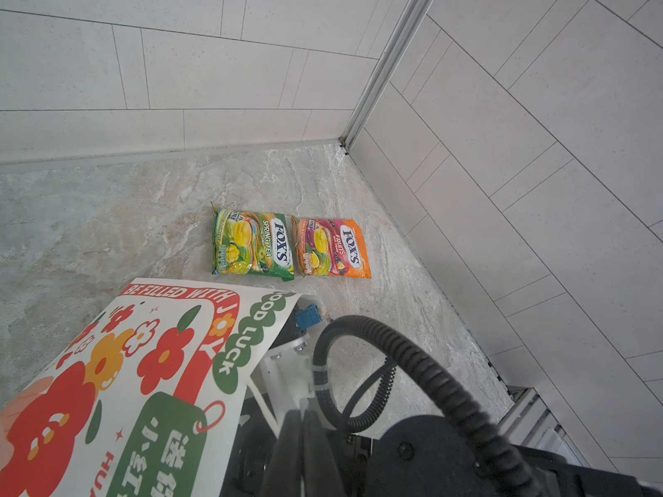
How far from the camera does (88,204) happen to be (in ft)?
1.367

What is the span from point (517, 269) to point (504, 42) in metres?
0.392

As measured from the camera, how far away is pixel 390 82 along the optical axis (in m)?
0.729

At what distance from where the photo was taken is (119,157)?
486 millimetres

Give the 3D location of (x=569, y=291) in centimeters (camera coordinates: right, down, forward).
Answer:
(42.7, 7.6, 55.7)

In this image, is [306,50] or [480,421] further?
[306,50]

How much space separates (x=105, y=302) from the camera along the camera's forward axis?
0.357m

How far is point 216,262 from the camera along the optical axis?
17.02 inches

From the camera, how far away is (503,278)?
0.633 metres

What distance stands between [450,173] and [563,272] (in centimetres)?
27.5

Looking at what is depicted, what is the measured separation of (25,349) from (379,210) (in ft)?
2.254

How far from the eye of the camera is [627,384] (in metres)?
0.526

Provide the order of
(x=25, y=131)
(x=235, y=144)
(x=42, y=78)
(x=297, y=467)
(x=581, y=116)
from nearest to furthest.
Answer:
(x=297, y=467) → (x=42, y=78) → (x=25, y=131) → (x=581, y=116) → (x=235, y=144)

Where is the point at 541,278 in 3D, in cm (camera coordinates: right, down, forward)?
(39.7, 5.6, 58.3)

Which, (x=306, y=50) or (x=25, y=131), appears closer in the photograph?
(x=25, y=131)

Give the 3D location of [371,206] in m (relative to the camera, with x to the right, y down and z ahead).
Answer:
(0.094, -0.095, 0.721)

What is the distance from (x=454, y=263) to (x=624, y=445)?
1.326 ft

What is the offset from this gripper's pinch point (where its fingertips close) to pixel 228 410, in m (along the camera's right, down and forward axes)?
(-0.052, 0.037, 0.069)

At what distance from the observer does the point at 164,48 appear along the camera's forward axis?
17.05 inches

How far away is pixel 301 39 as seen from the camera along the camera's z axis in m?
0.558

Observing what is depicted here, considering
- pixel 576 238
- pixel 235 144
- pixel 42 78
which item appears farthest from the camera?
pixel 235 144

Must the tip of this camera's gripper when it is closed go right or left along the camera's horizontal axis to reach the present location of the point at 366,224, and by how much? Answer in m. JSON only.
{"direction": "right", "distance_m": 0.088}

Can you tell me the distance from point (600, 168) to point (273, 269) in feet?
1.791

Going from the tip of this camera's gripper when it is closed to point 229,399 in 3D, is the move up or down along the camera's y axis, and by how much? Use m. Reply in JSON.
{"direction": "down", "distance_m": 0.033}

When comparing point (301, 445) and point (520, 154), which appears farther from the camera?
point (520, 154)

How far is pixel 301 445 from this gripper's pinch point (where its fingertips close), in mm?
16

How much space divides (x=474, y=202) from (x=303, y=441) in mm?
662
